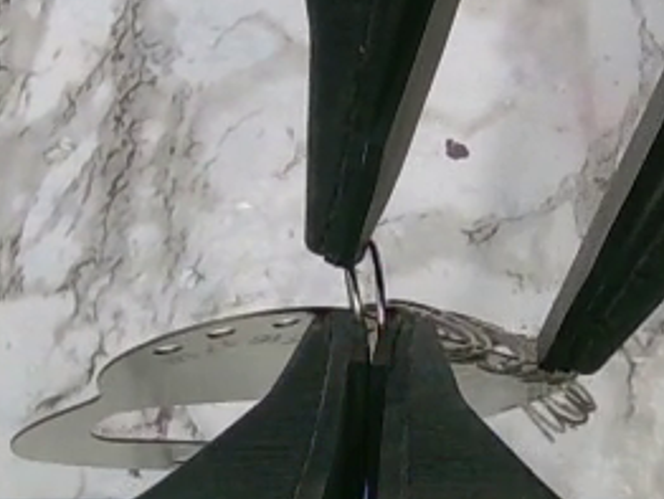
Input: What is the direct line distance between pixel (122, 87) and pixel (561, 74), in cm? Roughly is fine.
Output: Around 16 cm.
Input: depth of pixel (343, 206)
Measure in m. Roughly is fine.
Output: The camera is 0.13 m from pixel (343, 206).
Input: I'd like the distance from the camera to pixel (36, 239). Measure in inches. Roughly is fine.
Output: Roughly 14 in.
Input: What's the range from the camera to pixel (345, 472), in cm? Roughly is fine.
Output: It's 9 cm away.
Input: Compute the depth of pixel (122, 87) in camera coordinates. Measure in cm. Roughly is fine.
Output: I'd say 37 cm.
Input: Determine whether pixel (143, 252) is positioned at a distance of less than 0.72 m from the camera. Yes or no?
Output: Yes.
